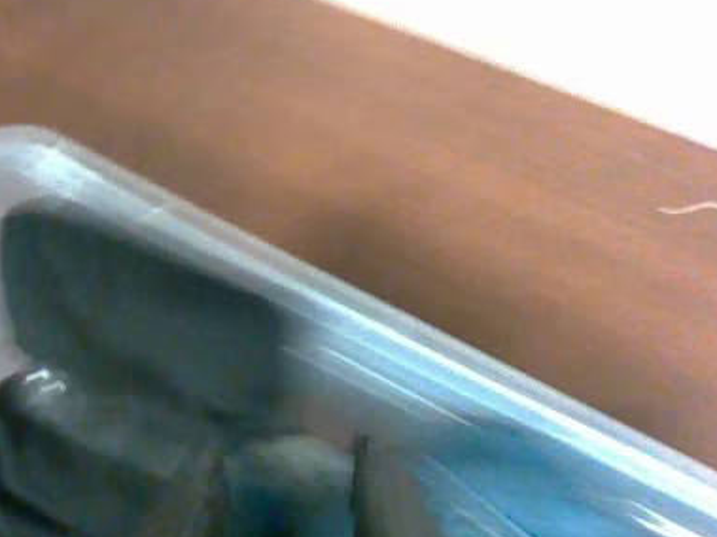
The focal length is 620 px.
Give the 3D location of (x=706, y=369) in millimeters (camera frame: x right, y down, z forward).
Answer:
(177, 52, 348)

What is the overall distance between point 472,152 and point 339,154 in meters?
0.077

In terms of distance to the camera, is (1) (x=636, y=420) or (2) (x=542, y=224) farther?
(2) (x=542, y=224)

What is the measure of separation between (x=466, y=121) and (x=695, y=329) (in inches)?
6.50

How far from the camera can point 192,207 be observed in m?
0.333

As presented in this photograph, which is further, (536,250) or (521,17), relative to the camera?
(521,17)

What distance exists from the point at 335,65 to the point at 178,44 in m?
0.098

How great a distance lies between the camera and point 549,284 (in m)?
0.350

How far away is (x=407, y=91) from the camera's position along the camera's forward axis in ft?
1.231

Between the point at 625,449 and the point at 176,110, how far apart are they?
0.986 ft

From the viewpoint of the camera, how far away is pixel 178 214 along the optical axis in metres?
0.329

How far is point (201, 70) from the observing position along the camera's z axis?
0.361 meters

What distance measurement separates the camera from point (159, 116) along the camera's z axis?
0.348 meters

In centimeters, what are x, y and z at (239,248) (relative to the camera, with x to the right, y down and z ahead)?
(-6.5, -1.1, 32.8)

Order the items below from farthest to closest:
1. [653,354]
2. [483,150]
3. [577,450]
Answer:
[483,150] → [653,354] → [577,450]

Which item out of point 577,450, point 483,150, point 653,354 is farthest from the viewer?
point 483,150

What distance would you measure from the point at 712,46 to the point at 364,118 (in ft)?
0.610

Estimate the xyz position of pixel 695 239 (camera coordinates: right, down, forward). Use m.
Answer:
(0.184, -0.017, 0.371)

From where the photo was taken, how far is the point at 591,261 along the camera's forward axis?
358 millimetres

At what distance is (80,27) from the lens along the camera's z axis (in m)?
0.359

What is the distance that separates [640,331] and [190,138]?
26.7 centimetres

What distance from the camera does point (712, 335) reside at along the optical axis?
35.5cm

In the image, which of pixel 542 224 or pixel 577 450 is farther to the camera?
pixel 542 224
